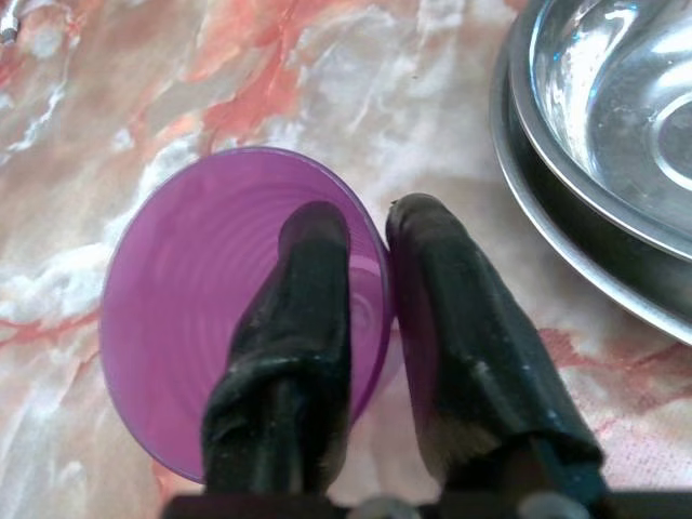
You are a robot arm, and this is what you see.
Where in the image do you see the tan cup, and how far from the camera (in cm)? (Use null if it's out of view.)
null

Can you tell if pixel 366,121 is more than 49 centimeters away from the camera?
No.

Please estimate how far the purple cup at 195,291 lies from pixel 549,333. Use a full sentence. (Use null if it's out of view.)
A straight line from the purple cup at 195,291 to pixel 549,333 would be 12 centimeters long.

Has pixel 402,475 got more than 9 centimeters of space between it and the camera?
Yes.

